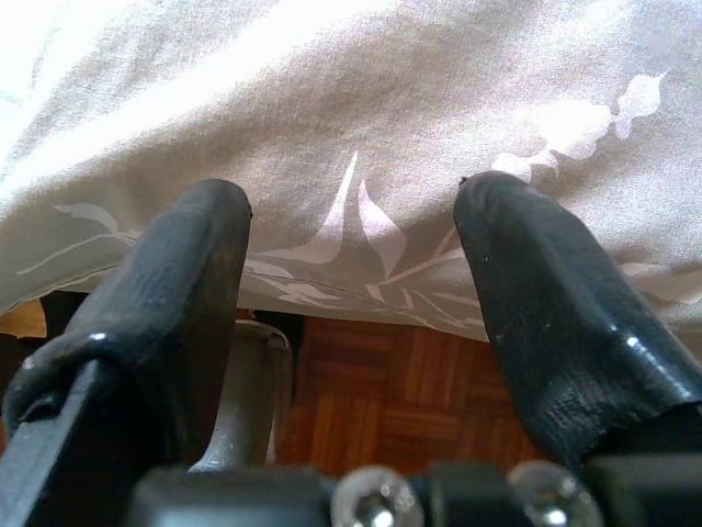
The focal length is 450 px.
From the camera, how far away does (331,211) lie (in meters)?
0.128

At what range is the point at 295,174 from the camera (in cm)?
12.1

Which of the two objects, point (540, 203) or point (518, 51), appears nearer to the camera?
point (540, 203)

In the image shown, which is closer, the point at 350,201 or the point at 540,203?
the point at 540,203

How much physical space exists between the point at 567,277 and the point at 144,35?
110mm

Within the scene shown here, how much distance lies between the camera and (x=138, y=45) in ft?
0.360

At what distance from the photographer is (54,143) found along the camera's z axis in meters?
0.119

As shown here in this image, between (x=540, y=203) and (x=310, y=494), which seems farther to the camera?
(x=540, y=203)

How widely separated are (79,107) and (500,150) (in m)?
0.112

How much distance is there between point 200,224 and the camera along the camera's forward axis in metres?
0.070

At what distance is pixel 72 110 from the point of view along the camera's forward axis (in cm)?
11.7

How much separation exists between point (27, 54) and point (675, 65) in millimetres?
170

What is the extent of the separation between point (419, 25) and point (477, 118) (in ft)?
0.090

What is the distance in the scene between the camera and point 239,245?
0.088m

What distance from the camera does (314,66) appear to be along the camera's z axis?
0.108m

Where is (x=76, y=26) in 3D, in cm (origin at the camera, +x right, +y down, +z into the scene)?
(-7.0, -5.9, 11.3)

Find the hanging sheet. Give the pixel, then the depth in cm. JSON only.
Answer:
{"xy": [362, 133], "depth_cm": 11.6}

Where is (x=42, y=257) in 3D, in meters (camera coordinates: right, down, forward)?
(-0.108, 0.000, 0.154)
